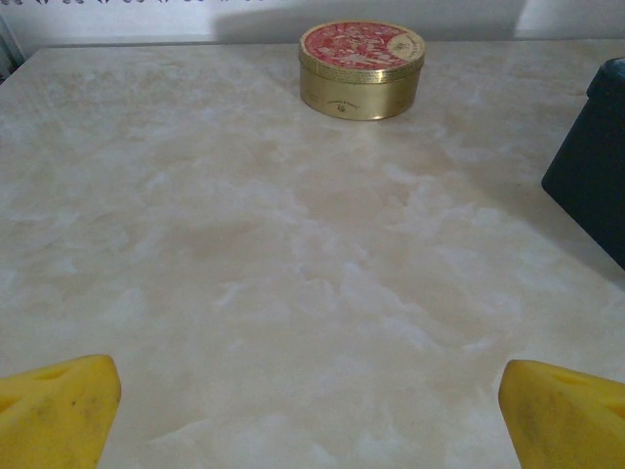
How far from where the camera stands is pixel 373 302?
18.7 cm

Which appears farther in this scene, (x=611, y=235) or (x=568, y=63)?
(x=568, y=63)

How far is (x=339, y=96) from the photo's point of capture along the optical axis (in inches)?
11.20

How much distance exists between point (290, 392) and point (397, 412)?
1.73 inches

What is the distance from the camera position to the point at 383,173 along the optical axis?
0.828 ft

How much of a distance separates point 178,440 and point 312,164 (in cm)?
17.8

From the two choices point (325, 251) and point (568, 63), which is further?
point (568, 63)

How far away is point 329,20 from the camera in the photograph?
39.5 cm

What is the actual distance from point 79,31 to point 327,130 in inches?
12.12

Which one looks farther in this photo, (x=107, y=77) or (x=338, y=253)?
(x=107, y=77)

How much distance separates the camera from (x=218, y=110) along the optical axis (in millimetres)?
308

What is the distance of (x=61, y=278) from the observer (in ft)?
0.648

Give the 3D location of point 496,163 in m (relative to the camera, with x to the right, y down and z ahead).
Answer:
(0.129, -0.050, 0.259)

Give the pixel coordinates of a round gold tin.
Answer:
(361, 67)

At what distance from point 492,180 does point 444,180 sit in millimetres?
31

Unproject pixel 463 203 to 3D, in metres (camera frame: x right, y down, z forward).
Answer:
(0.096, -0.021, 0.233)

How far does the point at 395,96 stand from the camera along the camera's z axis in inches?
11.29

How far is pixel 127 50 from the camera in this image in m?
0.388
